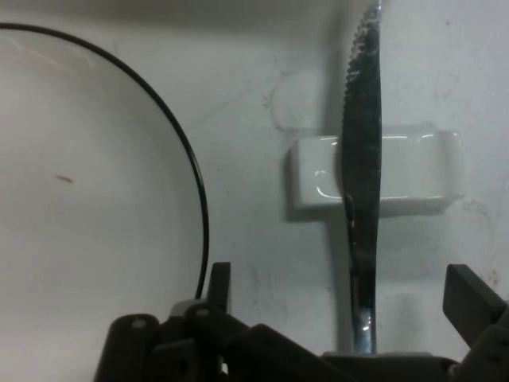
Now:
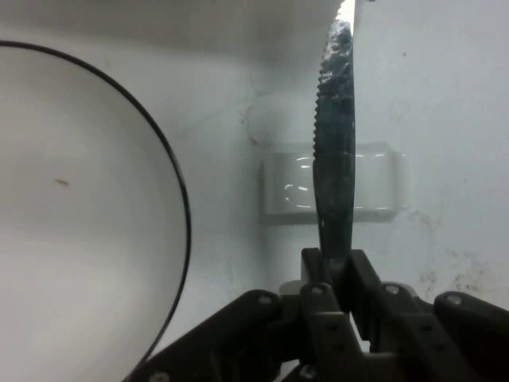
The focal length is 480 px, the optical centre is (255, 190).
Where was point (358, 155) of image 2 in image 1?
[401, 137]
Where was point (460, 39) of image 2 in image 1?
out of view
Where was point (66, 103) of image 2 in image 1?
[70, 92]
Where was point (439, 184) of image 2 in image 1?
[497, 168]
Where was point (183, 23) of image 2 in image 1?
[197, 0]
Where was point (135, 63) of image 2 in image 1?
[145, 46]
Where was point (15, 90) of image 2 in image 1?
[16, 80]
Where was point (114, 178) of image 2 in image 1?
[123, 173]
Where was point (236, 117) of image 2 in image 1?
[258, 101]
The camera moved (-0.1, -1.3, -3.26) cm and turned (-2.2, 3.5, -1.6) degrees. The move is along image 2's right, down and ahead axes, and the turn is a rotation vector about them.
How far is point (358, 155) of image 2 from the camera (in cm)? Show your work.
Match in image 1: (401, 137)
Lens distortion: small
Without the rotation = (401, 137) rotated by (2.2, -3.5, 1.6) degrees = (372, 123)
Shift in y = 123 − 155 = -32 px
Pixels from centre = 123 − 190 = -67 px
Depth = (focal length × move down − pixels from centre × move ahead) / shift = (480 × (-1.3) − (-67) × (-3.26)) / (-32) = (-624 − 218.42) / (-32) = -842.42 / (-32) = 26.3 cm
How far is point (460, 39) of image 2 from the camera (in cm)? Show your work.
Match in image 1: out of view, so can't triangulate
Depth ≈ 28.6 cm
